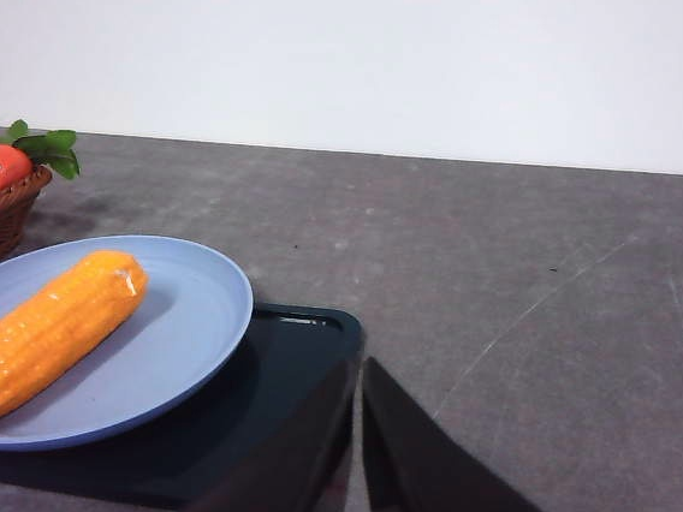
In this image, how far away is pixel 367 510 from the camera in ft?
0.850

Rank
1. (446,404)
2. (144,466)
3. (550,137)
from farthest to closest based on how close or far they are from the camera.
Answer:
(550,137) → (446,404) → (144,466)

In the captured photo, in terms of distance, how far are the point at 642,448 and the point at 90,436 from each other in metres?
0.283

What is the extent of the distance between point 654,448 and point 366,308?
200 mm

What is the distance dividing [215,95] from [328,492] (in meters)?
0.727

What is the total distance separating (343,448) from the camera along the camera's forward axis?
99 mm

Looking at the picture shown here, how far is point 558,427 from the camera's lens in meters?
0.305

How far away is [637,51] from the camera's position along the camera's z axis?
0.627 meters

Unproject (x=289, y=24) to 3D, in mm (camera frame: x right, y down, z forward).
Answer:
(-66, -293, 682)

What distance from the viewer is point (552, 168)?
708 millimetres

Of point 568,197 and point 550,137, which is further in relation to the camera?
point 550,137

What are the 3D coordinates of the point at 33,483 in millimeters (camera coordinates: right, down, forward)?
(-146, 108, 264)

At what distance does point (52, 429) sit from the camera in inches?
11.40

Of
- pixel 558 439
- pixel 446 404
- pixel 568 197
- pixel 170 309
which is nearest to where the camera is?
pixel 558 439

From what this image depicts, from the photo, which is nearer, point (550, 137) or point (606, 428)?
point (606, 428)

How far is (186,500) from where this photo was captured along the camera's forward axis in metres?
0.254

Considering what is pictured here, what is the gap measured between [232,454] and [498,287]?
0.252 meters

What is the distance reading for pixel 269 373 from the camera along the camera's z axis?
0.336 m

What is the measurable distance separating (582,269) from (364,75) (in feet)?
1.247

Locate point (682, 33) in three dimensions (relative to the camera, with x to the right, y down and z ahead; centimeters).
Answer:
(39.1, -25.6, 60.9)

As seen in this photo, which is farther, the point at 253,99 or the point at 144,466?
the point at 253,99

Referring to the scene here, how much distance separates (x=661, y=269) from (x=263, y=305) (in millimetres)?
344

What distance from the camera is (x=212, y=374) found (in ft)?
0.979
